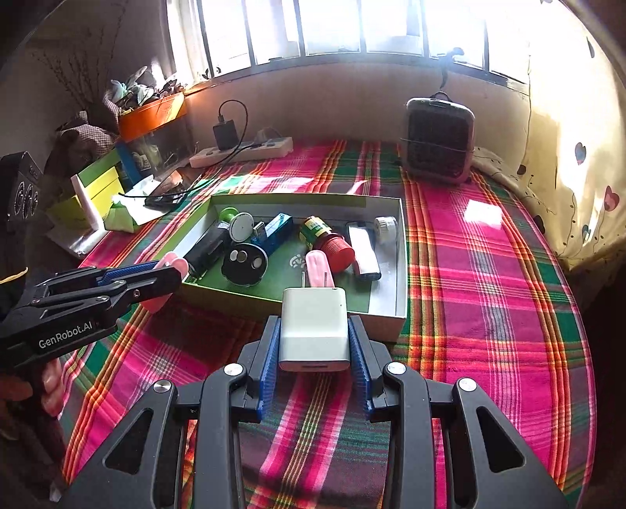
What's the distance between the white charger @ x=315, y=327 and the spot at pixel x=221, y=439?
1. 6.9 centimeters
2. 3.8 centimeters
1.
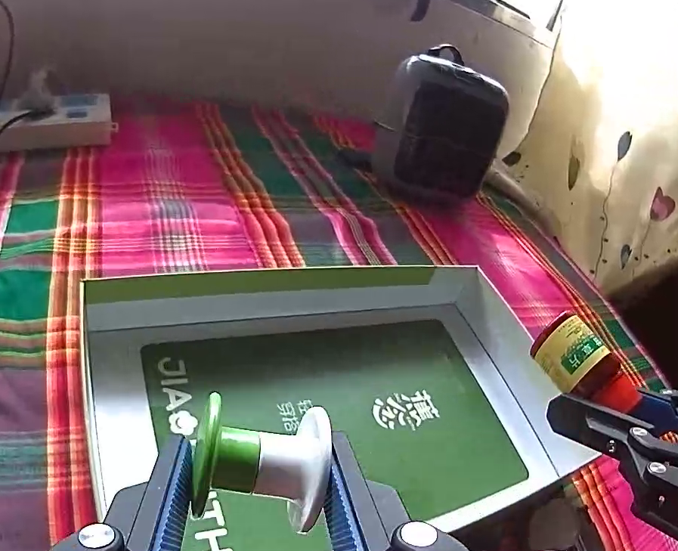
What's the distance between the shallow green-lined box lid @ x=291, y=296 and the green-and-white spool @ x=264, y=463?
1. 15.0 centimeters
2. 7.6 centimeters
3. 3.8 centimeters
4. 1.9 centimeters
1.
